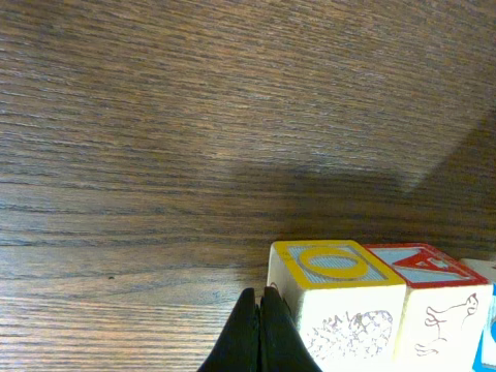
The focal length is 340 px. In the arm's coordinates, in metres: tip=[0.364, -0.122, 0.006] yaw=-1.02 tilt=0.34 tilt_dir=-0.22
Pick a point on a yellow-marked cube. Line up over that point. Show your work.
Yellow-marked cube: at (330, 279)
Going straight down, the gripper lands at: (249, 278)
Offset right in the picture: about 0.015 m
Offset up in the picture: about 0.012 m
Picture right, in the arm's axes = (cos(yaw), sin(yaw)) = (cos(-1.02), sin(-1.02)) = (0.523, -0.852)
Picture up, in the arm's axes = (-sin(yaw), cos(yaw)) = (0.852, 0.523)
Move = offset right * picture right + offset up * picture up = 0.015 * (0.523, -0.852) + 0.012 * (0.852, 0.523) = (0.018, -0.007) m
New position = tip + move = (0.364, -0.122) + (0.018, -0.007) = (0.382, -0.129) m
Distance to move = sqrt(0.018^2 + (-0.007)^2) = 0.019 m
Already lined up (within 0.02 m)? 0.019 < 0.02, so yes
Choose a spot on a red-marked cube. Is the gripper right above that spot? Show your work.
Red-marked cube: at (417, 271)
Going straight down, the gripper lands at: (249, 278)
Offset right in the picture: about 0.045 m
Offset up in the picture: about 0.009 m
Picture right, in the arm's axes = (cos(yaw), sin(yaw)) = (cos(-1.02), sin(-1.02)) = (0.523, -0.852)
Picture up, in the arm's axes = (-sin(yaw), cos(yaw)) = (0.852, 0.523)
Move = offset right * picture right + offset up * picture up = 0.045 * (0.523, -0.852) + 0.009 * (0.852, 0.523) = (0.031, -0.034) m
New position = tip + move = (0.364, -0.122) + (0.031, -0.034) = (0.395, -0.156) m
Distance to move = sqrt(0.031^2 + (-0.034)^2) = 0.046 m
Lined up (within 0.02 m)? 0.046 >= 0.02, so no
